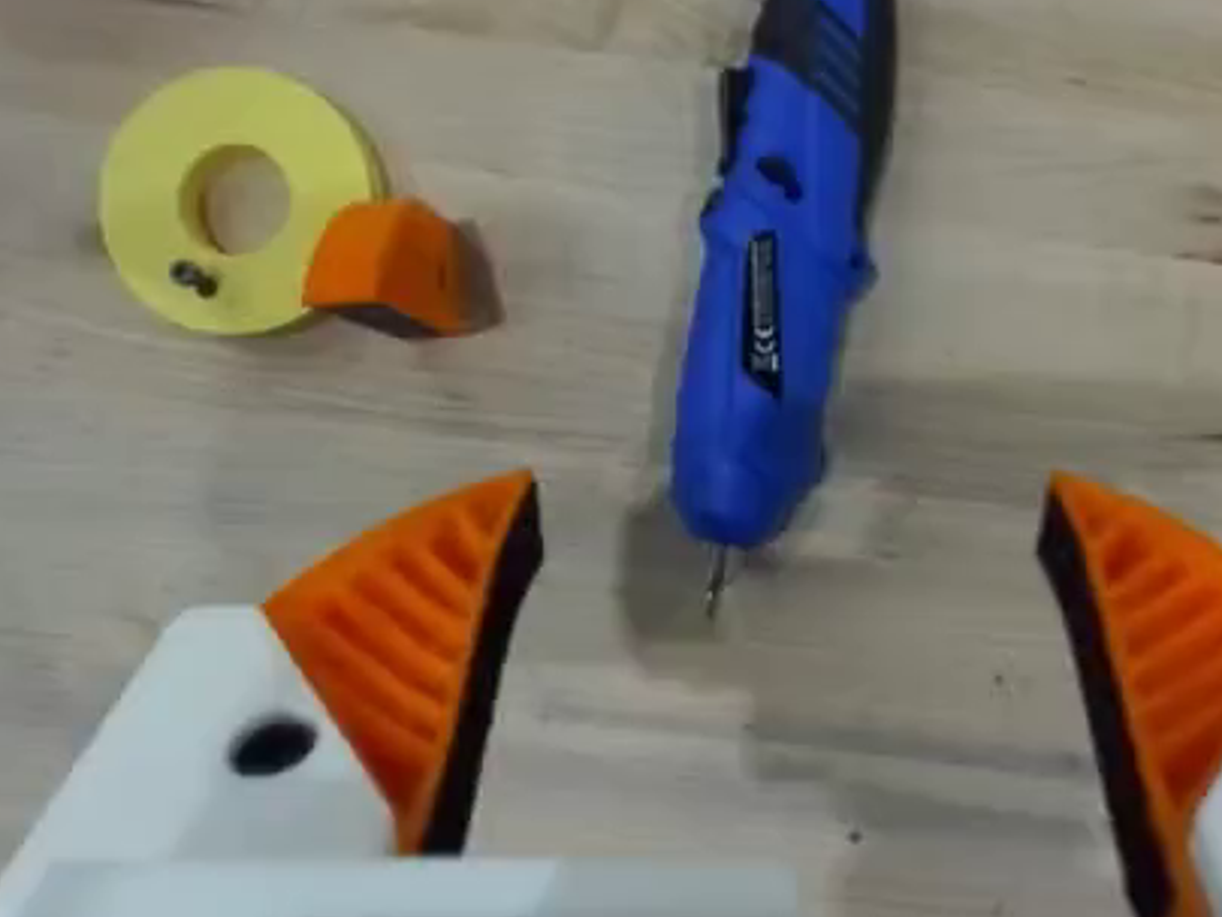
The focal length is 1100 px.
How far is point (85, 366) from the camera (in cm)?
37.5
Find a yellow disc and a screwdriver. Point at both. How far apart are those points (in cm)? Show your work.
Yellow disc: at (236, 197), depth ≈ 37.3 cm
Screwdriver: at (779, 236), depth ≈ 33.7 cm
Difference across the image ≈ 18.4 cm
Depth difference = 37.3 - 33.7 = 3.6 cm
Total distance = √(difference across the image² + depth difference²) = √(18.4² + 3.6²) = 18.7 cm
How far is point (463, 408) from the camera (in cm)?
37.6
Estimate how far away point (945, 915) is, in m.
0.374
